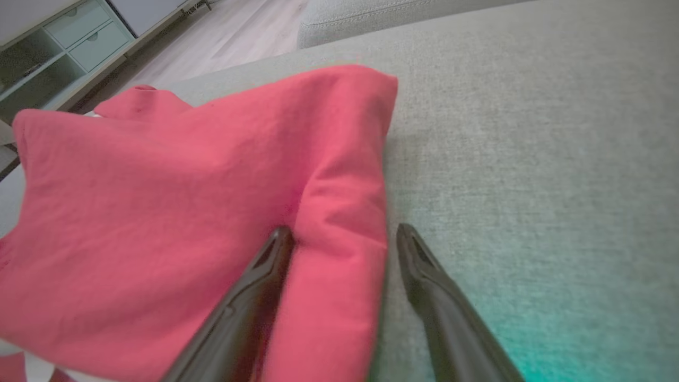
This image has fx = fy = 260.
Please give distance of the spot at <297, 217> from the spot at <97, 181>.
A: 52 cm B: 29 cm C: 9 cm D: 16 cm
C

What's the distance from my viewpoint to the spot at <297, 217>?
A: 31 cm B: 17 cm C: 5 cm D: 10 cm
D

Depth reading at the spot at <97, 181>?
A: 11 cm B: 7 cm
A

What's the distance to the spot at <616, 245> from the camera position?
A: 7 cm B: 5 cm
A

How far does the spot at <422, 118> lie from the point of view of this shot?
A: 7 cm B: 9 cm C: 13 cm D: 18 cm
C

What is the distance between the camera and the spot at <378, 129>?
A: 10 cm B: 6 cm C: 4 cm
A

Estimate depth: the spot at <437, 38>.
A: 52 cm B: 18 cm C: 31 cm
B

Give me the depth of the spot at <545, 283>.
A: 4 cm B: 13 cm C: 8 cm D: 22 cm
C

